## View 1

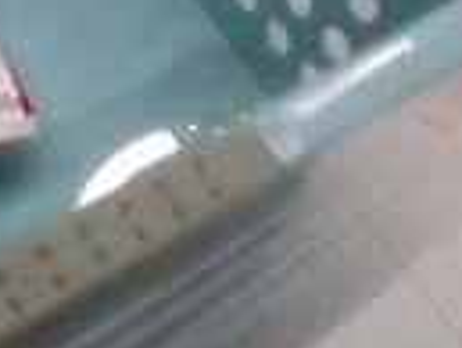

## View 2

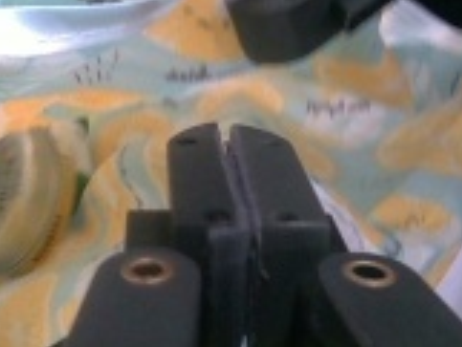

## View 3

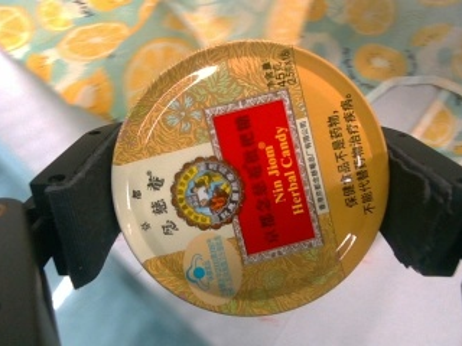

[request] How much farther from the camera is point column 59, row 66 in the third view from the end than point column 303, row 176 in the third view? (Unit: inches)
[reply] 5.3 inches
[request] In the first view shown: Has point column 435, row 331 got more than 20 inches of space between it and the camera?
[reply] no
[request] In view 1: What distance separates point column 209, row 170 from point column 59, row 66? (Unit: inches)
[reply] 4.1 inches
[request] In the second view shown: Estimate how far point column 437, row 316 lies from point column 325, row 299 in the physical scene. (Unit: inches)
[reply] 0.5 inches
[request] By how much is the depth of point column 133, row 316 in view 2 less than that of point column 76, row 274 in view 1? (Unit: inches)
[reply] 1.5 inches
